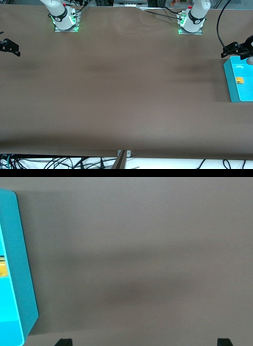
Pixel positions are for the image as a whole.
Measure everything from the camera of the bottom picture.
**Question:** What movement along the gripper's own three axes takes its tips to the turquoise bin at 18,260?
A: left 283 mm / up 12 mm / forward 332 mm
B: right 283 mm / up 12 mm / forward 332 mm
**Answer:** A

